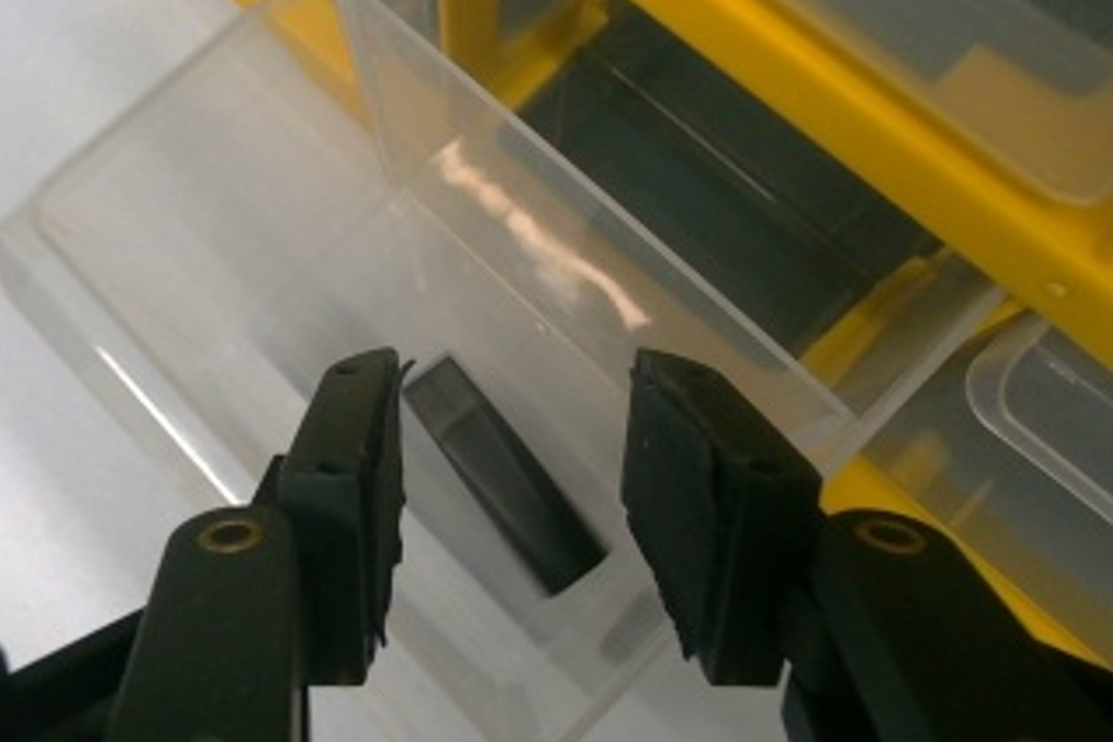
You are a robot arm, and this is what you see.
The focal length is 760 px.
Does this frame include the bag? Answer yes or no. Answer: No
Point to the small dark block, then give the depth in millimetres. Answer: 502,477, 180 millimetres
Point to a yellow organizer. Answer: 939,169
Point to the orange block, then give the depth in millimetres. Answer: Not in the image
